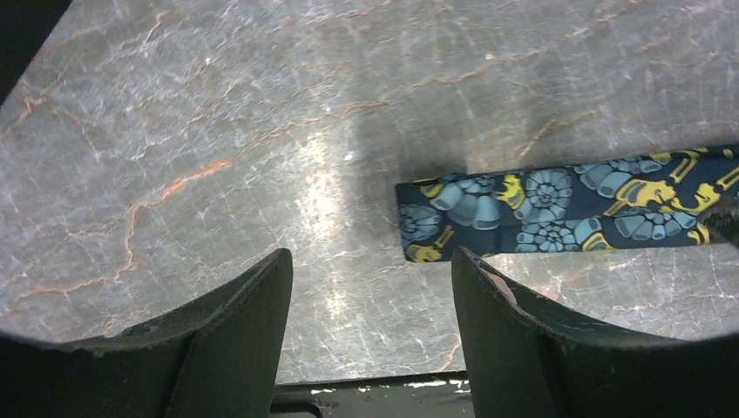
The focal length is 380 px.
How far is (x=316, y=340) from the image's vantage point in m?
0.270

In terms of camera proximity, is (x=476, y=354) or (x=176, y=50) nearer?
(x=476, y=354)

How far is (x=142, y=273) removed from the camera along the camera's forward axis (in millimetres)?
265

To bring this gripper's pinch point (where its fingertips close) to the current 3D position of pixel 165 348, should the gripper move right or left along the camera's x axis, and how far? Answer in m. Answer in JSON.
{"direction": "left", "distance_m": 0.031}

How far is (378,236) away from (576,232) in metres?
0.127

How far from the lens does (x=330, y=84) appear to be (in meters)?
0.235

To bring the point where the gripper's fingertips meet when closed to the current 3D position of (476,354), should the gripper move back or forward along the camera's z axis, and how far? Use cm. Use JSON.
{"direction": "back", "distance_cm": 3.7}

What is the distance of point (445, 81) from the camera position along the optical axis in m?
0.232

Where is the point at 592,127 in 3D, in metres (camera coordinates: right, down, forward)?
(0.135, -0.052, 0.234)

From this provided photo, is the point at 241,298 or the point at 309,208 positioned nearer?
the point at 241,298

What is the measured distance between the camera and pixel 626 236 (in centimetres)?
23.8

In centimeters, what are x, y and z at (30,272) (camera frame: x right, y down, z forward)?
(-24.9, 4.5, 26.9)

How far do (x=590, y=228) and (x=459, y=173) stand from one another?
9.0cm

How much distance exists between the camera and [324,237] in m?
0.255

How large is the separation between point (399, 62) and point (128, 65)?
17.2 cm

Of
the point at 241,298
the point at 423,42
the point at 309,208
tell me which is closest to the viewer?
the point at 241,298

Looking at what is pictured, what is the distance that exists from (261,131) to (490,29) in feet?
0.509

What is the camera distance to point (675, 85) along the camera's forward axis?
22.7 cm

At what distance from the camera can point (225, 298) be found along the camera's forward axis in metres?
0.094

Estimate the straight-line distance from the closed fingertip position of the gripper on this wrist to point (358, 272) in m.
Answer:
0.112

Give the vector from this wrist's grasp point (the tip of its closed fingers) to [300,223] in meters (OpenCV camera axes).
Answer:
(-0.049, -0.010, 0.104)

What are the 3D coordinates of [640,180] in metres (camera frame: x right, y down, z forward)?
(0.161, -0.018, 0.226)

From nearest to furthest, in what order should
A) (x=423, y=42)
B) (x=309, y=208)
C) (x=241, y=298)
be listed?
(x=241, y=298), (x=423, y=42), (x=309, y=208)

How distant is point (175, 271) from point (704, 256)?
14.15 inches

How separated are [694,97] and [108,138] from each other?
373 mm

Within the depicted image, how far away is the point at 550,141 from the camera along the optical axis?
0.775 feet
